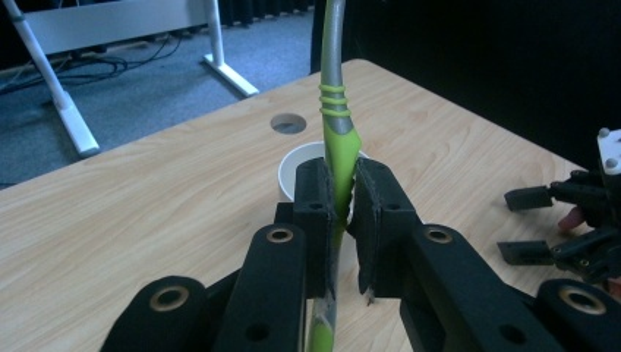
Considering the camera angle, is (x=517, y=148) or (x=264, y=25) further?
(x=264, y=25)

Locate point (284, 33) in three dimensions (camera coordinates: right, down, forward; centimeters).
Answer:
(-17.8, -99.6, 220.8)

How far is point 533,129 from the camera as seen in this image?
1112 millimetres

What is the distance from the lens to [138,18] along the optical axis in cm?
140.9

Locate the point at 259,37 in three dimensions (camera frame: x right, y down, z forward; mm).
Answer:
(-338, -927, 2119)

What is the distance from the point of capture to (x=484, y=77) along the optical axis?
1.158m

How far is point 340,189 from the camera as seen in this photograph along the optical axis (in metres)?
0.108

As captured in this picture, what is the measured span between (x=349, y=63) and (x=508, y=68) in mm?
806

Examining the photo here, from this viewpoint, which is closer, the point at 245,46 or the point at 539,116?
the point at 539,116

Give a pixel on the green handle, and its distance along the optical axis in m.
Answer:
(337, 132), 0.099 m

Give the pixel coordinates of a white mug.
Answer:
(293, 172)

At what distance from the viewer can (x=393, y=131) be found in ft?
1.470

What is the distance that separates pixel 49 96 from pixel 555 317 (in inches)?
77.52

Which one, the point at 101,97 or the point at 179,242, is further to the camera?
the point at 101,97

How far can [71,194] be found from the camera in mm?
324

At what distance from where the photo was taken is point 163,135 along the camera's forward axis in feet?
1.319

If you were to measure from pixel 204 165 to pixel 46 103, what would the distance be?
5.152ft

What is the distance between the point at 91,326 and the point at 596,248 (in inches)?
15.68

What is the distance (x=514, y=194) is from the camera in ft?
1.138
